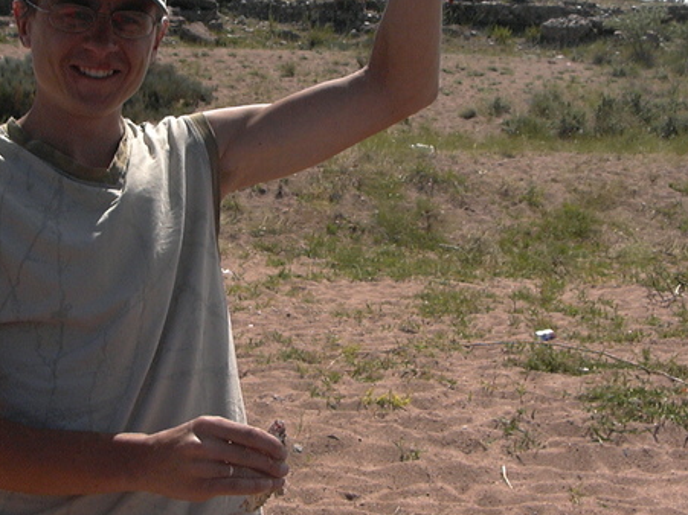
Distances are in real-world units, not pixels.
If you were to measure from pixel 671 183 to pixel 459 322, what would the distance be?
5.46 m

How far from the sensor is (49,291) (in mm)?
1445

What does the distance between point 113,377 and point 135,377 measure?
0.10 ft

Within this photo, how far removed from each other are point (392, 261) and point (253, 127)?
24.8ft

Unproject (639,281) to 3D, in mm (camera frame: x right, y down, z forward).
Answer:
(2305, 187, 8654)

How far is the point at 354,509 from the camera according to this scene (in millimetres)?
4227

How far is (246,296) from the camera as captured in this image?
7859 mm

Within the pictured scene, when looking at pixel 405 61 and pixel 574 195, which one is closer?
pixel 405 61

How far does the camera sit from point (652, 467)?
483 centimetres

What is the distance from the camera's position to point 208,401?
163 cm

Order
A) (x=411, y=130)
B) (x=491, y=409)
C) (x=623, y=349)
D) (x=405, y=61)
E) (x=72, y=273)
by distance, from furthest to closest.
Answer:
(x=411, y=130) → (x=623, y=349) → (x=491, y=409) → (x=405, y=61) → (x=72, y=273)

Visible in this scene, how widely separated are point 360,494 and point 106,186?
3083 millimetres

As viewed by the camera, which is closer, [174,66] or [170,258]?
[170,258]

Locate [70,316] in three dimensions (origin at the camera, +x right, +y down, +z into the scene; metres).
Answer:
(-0.38, 0.08, 1.46)

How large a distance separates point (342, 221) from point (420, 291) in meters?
2.46

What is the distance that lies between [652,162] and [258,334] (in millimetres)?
7037

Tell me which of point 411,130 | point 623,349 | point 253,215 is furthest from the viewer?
point 411,130

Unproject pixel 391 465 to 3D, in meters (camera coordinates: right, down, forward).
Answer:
(0.20, 0.91, 4.73)

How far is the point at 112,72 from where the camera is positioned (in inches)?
60.9

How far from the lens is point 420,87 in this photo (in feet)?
6.07

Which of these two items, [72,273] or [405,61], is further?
[405,61]

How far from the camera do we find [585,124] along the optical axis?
15.6m

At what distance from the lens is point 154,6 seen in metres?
1.57
